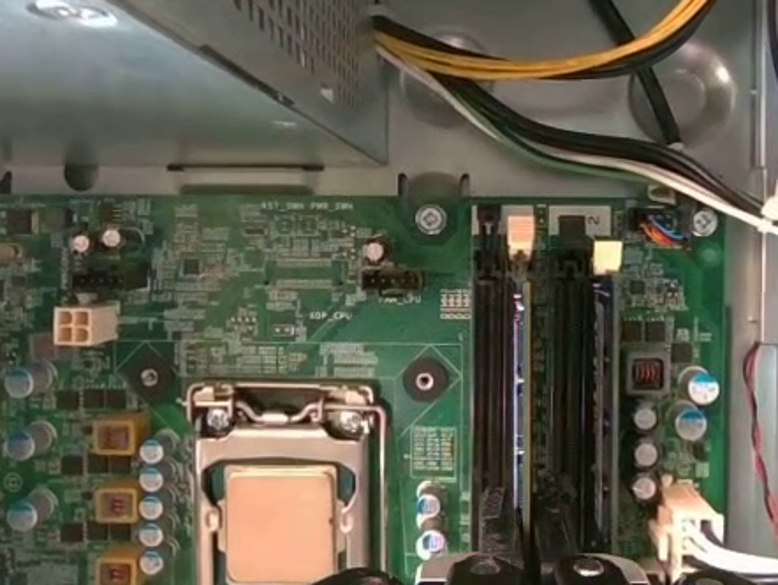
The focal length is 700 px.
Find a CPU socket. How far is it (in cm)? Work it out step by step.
Pixel: (280, 520)
Endpoints: (195, 505), (385, 495)
Span in pixels = sqrt((385 - 195)^2 + (505 - 495)^2) = 190 px
Real span: about 5.0 cm
Distance from the camera = focal length * real span / span in pixels = 700 * 5.0 / 190 = 18.4 cm
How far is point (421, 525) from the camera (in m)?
0.186
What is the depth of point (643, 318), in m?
0.185
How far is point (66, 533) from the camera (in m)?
0.189
